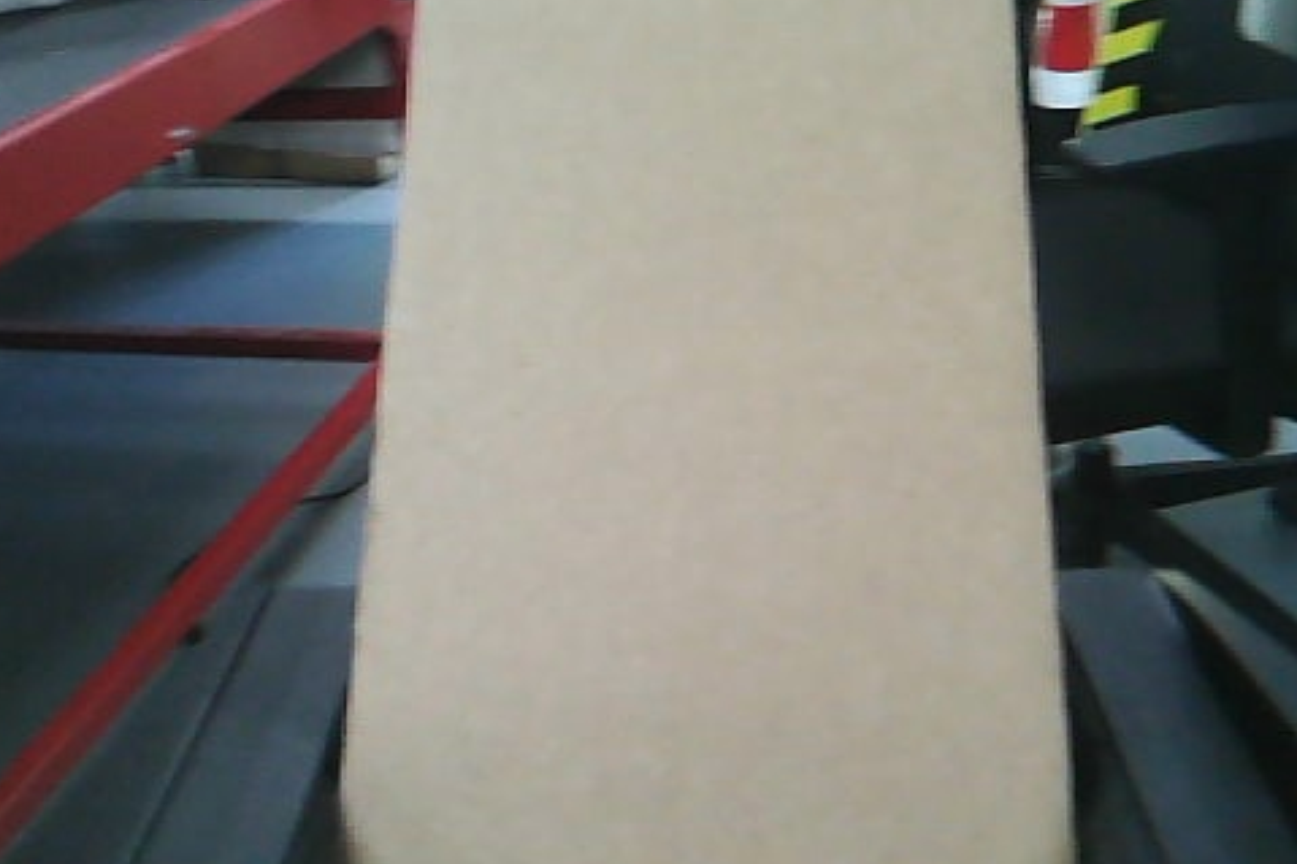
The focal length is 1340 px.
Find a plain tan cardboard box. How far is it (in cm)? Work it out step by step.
Location: (708, 700)
Edges: (388, 346), (1032, 346)
Apparent size = 1032 − 388 = 644 px
Physical size ≈ 4.3 cm
Depth = focal length × physical size ÷ apparent size = 1340 × 4.3 ÷ 644 = 8.9 cm
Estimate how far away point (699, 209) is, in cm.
9.4
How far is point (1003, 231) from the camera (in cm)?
9.3
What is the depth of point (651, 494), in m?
0.09
